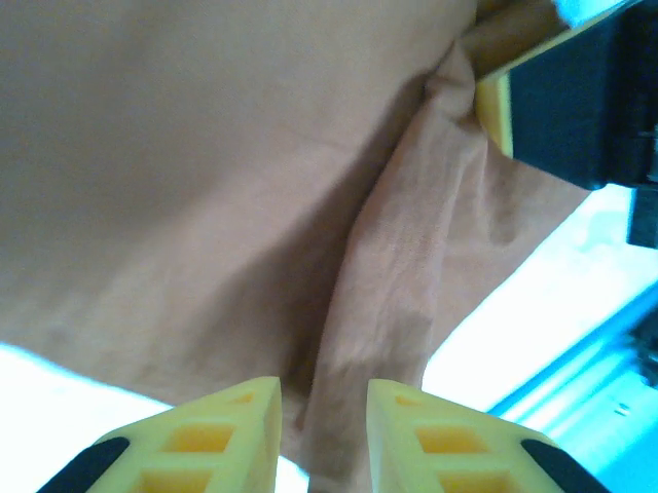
Input: what's the forward distance to the cloth at 218,225 from the fingertips along the tool axis
Output: Looking down the gripper's axis, the fingertips are behind the cloth at 218,225 by 3.4 in.
Input: Up or down, and how much, to bring the fingers in line with the cloth at 218,225 in the wrist camera picture?
Output: According to the wrist camera, the cloth at 218,225 sits relative to the claw's center line at 0.3 in up.
Input: Checking alignment with the cloth at 218,225: does the arm go left or right?
Output: The lateral correction needed for the cloth at 218,225 is to the left.
